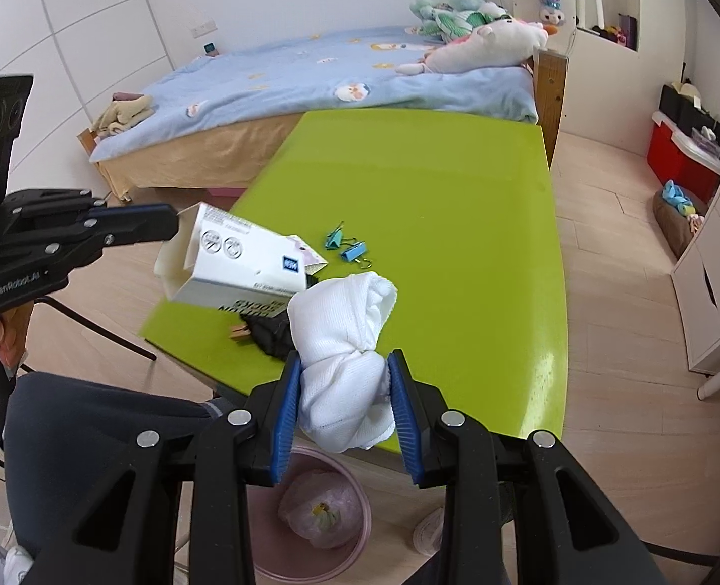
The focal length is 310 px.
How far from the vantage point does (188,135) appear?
2.573ft

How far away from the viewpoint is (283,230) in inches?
14.55

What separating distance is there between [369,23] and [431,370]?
1.797 metres

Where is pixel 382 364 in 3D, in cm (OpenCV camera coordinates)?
(0.8, 2.6, 11.0)

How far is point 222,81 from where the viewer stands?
3.422 feet

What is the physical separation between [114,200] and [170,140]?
3.589ft

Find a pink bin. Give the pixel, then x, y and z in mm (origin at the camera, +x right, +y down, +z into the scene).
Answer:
[313, 511], at (-80, 407, 464)

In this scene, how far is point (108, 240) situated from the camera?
4.34 inches

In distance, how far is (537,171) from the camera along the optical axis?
1.265 feet

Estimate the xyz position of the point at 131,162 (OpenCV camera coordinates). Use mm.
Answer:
(-974, -556, 973)

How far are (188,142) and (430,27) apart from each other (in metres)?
1.089

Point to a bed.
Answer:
[343, 74]

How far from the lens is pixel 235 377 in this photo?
0.855 feet

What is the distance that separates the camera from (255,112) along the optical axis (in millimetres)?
668

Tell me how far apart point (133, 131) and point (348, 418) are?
4.530 feet

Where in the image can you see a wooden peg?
(242, 331)

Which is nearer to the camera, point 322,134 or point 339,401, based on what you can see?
point 339,401

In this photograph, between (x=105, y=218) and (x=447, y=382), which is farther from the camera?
(x=447, y=382)

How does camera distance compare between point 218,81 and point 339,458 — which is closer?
point 339,458

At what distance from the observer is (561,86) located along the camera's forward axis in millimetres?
386
